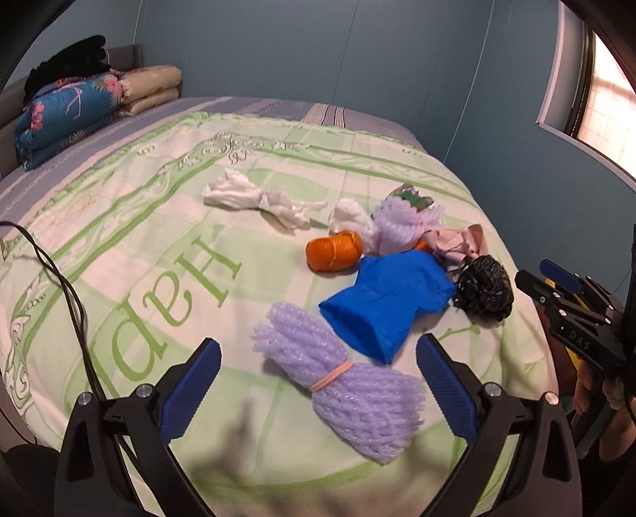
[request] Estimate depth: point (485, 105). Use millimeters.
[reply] 909
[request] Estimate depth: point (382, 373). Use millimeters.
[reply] 143
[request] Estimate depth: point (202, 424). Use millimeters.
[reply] 127
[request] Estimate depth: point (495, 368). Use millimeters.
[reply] 184
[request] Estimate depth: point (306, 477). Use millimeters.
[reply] 113
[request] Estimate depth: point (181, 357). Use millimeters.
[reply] 160
